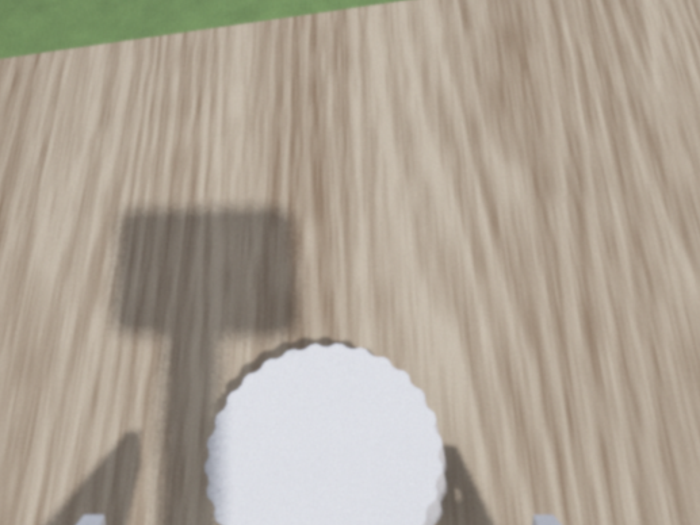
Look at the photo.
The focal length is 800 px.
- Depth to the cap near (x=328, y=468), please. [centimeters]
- In camera coordinates, the cap near (x=328, y=468) has a depth of 17.7 centimeters.
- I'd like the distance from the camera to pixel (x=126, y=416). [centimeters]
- Along the camera's viewing axis, pixel (x=126, y=416) is 21.2 centimeters out.
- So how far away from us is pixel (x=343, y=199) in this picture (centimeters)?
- The camera sees pixel (x=343, y=199) at a depth of 23.5 centimeters.
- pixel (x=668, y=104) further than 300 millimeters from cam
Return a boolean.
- false
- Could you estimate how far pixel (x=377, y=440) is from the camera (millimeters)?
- Pixel (x=377, y=440) appears at a camera distance of 178 millimeters.
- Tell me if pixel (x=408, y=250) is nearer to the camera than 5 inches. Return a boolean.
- false
